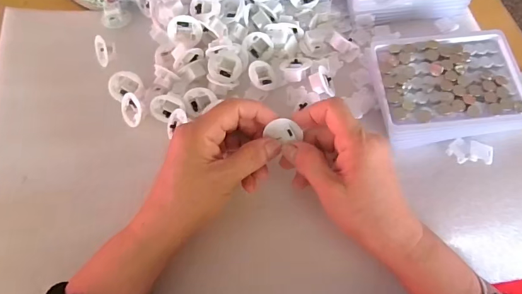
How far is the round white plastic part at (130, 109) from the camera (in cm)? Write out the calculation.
Edges: (131, 92), (131, 127)
True span ≈ 3.5 cm
Span in the image = 127 - 92 = 35 px
Focal length ≈ 370 px
Distance = focal length × true span / span in the image = 370 × 3.5 / 35 = 37.0 cm
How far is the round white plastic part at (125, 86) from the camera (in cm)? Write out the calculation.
Edges: (107, 87), (144, 87)
True span ≈ 3.7 cm
Span in the image = 144 - 107 = 37 px
Distance = focal length × true span / span in the image = 370 × 3.7 / 37 = 37.0 cm
